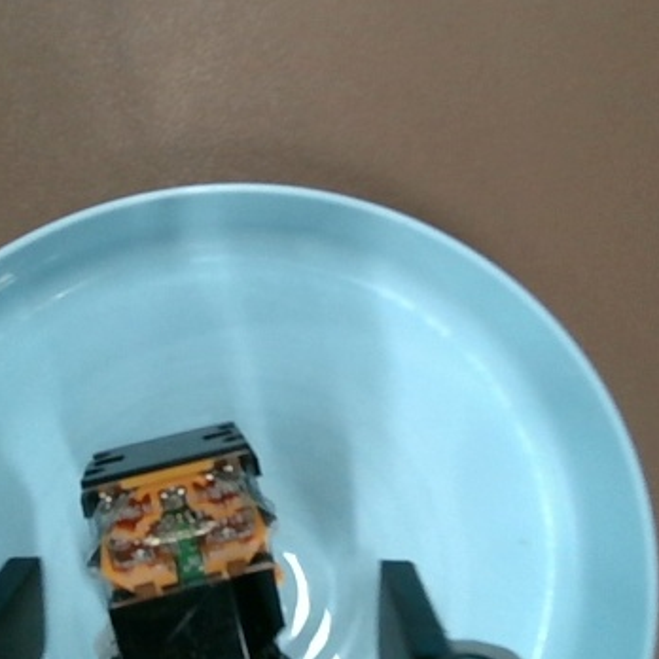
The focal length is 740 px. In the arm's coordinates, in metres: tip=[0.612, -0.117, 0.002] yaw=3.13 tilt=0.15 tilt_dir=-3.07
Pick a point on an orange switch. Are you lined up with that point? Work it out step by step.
Orange switch: pixel (182, 567)
Going straight down, the gripper lands at: (210, 615)
Gap right in the image ≈ -0.006 m
Gap up in the image ≈ 0.021 m
Image right, in the arm's axes = (cos(yaw), sin(yaw)) = (cos(3.13), sin(3.13)) = (-1.000, 0.012)
Image up, in the arm's axes = (-sin(yaw), cos(yaw)) = (-0.012, -1.000)
Move = gap right × image right + gap up × image up = -0.006 × (-1.000, 0.012) + 0.021 × (-0.012, -1.000) = (0.006, -0.021) m
Goal = tip + move = (0.612, -0.117) + (0.006, -0.021) = (0.618, -0.138) m
Distance to move = √(0.006² + (-0.021)²) = 0.022 m
Lined up (within 0.02 m)? 0.022 ≥ 0.02, so no
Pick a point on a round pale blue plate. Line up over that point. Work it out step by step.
Round pale blue plate: pixel (440, 387)
Going straight down, the gripper lands at: (210, 615)
Gap right in the image ≈ 0.055 m
Gap up in the image ≈ 0.050 m
Image right, in the arm's axes = (cos(yaw), sin(yaw)) = (cos(3.13), sin(3.13)) = (-1.000, 0.012)
Image up, in the arm's axes = (-sin(yaw), cos(yaw)) = (-0.012, -1.000)
Move = gap right × image right + gap up × image up = 0.055 × (-1.000, 0.012) + 0.050 × (-0.012, -1.000) = (-0.056, -0.049) m
Goal = tip + move = (0.612, -0.117) + (-0.056, -0.049) = (0.556, -0.166) m
Distance to move = √((-0.056)² + (-0.049)²) = 0.074 m
Already lined up (within 0.02 m)? 0.074 ≥ 0.02, so no
